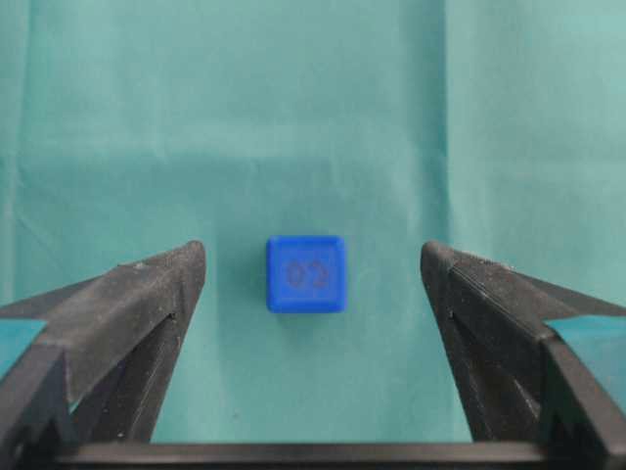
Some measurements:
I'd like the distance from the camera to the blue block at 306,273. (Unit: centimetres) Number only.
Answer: 30.9
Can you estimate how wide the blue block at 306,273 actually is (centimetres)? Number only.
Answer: 4.0
